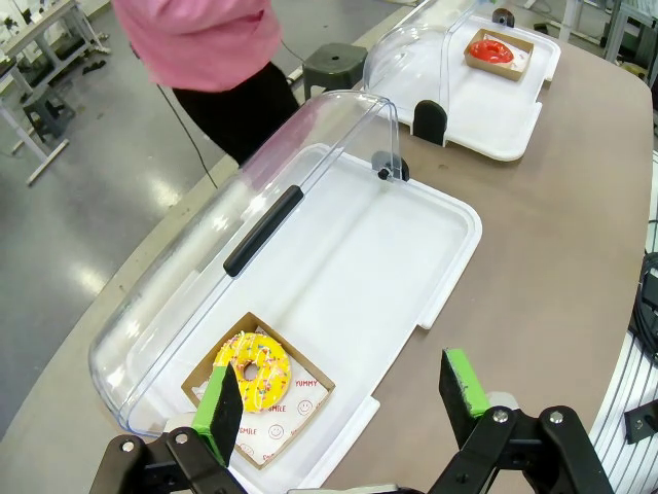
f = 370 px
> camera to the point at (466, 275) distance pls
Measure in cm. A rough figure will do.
About 46 cm.
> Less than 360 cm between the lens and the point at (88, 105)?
Yes.
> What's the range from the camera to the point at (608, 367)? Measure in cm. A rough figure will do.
About 36 cm.
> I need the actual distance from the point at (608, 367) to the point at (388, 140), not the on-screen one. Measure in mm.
About 410 mm.
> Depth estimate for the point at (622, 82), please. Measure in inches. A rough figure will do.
About 24 in.
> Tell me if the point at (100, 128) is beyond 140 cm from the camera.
Yes.
